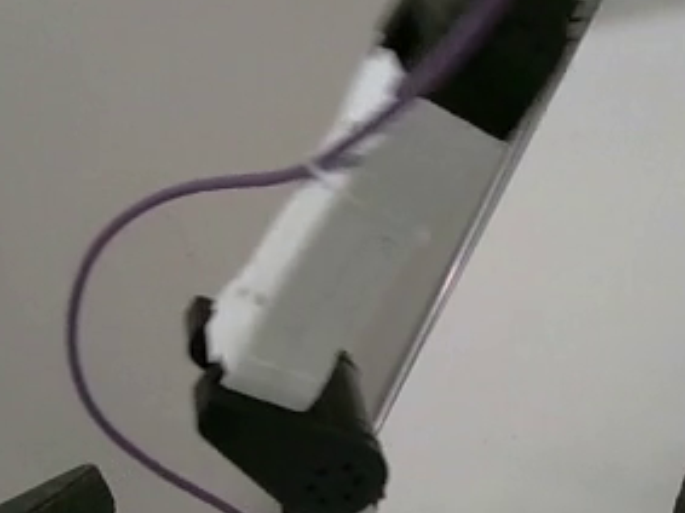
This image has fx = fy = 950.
For this image, determine the depth of the spot at <645, 44>.
Answer:
It's 102.0 cm away.
The spot at <383, 52> is how far from the camera?
Answer:
Its depth is about 45.3 cm.
Distance from camera to the spot at <265, 18>: does it exceed 200 cm? True or false?
Answer:
false
Straight-line distance, the spot at <383, 52> to the spot at <577, 364>?
Answer:
Close to 48.0 cm.
Give me the range from the camera to the spot at <577, 364>.
Answer:
The spot at <577, 364> sits about 84.9 cm away.
What is the depth value of the spot at <44, 131>?
Answer:
I'd estimate 89.0 cm.
